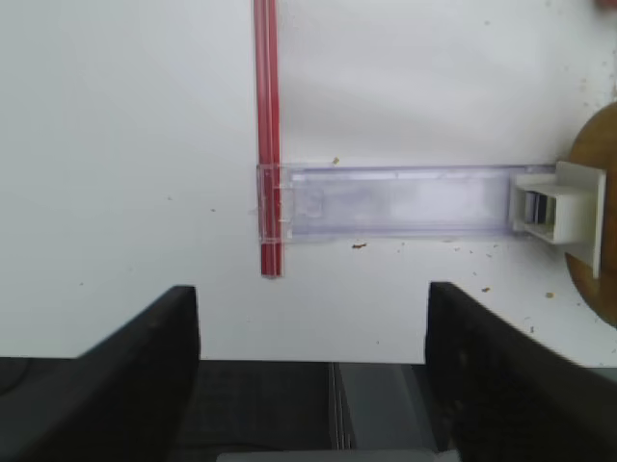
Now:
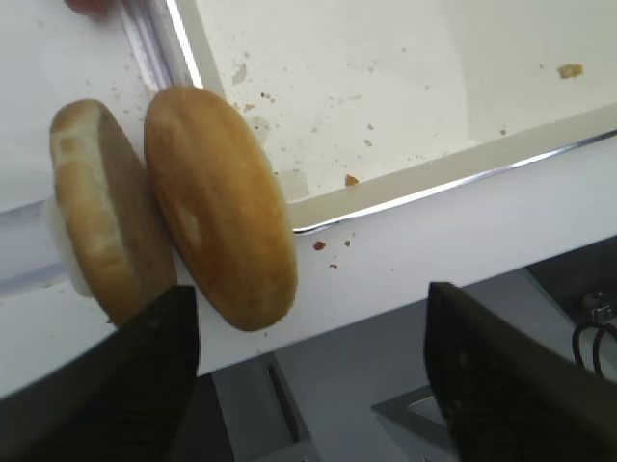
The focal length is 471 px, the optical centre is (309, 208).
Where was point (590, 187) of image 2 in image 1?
out of view
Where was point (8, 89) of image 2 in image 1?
[495, 57]
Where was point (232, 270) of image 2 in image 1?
out of view
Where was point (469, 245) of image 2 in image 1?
out of view
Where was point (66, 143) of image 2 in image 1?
out of view
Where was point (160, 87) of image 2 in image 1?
out of view
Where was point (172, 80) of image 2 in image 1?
out of view
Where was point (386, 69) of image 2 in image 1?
out of view
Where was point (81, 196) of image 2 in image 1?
out of view
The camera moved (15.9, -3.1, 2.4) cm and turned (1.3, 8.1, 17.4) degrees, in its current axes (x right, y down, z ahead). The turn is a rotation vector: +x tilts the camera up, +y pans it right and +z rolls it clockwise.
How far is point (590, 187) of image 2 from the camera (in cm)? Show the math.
Same point in image 1: out of view, so can't triangulate
Depth by eye ≈ 25.9 cm
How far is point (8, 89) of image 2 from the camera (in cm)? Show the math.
Same point in image 1: (495, 57)
Lens distortion: small
With the camera's turn undone = (495, 57) rotated by (-1.3, -8.1, -17.4) degrees = (373, 37)
Disparity in x = 373 - 8 = 365 px
Pixels from centre = 373 - 309 = 64 px
Depth = (focal length * move right - pixels from centre * move ahead) / disparity = (471 * 15.9 - 64 * 2.4) / 365 = (7488.9 - 153.6) / 365 = 7335.3 / 365 = 20.1 cm
